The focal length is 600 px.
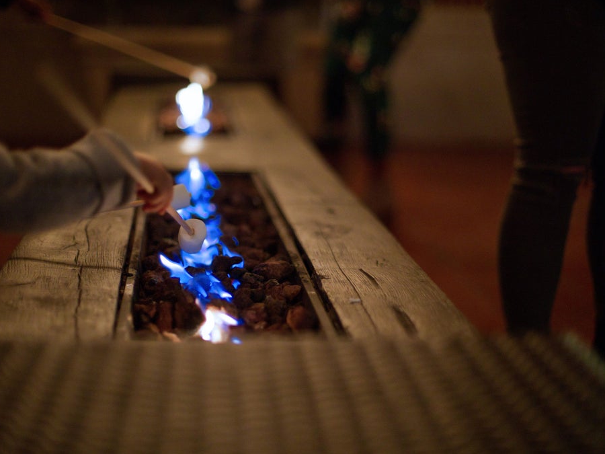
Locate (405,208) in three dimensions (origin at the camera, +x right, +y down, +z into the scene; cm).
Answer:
(44, -8, 255)

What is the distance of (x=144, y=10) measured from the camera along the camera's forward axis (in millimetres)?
3706

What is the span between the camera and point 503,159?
3.50 m

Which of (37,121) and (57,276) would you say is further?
(37,121)

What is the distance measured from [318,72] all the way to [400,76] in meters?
0.53

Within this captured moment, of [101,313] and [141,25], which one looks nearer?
[101,313]

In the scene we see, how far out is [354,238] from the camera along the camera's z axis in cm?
106

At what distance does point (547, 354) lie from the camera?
24.6 inches

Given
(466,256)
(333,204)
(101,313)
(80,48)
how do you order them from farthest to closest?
(80,48) > (466,256) > (333,204) > (101,313)

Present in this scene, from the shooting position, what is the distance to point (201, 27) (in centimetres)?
379

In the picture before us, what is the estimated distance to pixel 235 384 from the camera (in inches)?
22.7

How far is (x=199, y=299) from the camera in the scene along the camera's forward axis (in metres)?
0.92

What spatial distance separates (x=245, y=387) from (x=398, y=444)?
15cm

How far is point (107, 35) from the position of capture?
2.25 m

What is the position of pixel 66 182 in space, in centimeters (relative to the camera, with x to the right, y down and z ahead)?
(-28, -5, 73)

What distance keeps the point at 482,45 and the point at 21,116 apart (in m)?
2.83

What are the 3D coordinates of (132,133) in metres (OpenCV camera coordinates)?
(-0.53, -0.29, 1.90)

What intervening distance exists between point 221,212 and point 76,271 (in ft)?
1.52

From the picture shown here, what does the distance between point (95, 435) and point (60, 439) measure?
0.03 m

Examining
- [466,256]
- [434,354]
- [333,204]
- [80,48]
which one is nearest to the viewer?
[434,354]

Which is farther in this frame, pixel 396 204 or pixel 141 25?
pixel 141 25

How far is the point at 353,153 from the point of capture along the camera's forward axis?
11.4 feet

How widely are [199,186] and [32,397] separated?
960mm
